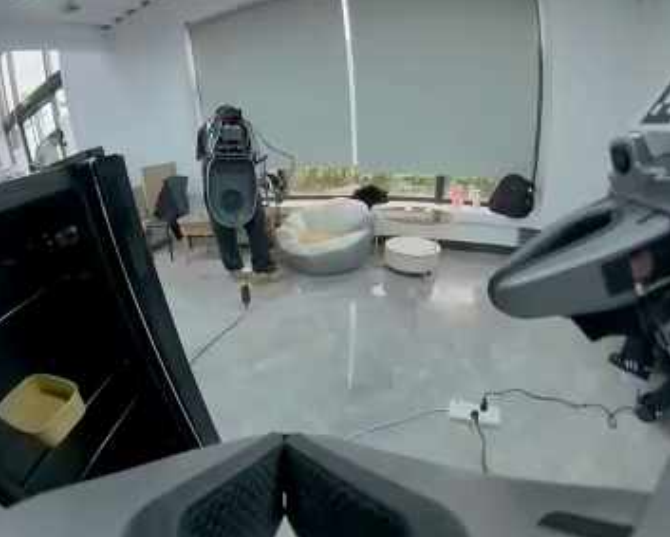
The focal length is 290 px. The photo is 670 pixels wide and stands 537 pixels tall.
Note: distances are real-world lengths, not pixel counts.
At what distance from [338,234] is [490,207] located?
1.516 metres

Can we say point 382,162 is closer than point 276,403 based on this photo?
No

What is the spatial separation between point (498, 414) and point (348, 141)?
2616 millimetres

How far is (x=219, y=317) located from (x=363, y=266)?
4.200ft

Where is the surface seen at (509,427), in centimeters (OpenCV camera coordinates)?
(76.2, 63.9, 105.2)

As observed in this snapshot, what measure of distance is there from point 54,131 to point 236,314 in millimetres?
4763

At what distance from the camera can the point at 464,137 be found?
263.1cm

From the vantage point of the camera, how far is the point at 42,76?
2.702 meters

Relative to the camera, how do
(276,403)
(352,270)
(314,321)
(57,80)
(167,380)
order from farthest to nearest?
1. (57,80)
2. (352,270)
3. (314,321)
4. (276,403)
5. (167,380)

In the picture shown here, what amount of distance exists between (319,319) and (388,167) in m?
1.845

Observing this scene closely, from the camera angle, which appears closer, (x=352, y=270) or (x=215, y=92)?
(x=352, y=270)

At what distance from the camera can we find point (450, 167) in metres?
2.776

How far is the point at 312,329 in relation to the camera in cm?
168.5

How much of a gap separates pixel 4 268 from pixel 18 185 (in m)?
0.160

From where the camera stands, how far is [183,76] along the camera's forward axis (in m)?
2.639

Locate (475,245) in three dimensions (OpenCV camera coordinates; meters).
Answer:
(1.375, -0.233, 2.781)

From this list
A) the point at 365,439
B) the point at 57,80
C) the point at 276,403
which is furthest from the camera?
the point at 57,80

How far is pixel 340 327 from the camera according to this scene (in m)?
1.703

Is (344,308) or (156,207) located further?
(156,207)

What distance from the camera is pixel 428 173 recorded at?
9.327 feet

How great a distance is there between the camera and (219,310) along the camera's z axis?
1851 millimetres

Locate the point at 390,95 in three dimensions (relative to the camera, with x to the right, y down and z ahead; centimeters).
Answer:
(56.8, -163.7, 259.0)

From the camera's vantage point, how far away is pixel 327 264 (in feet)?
7.542
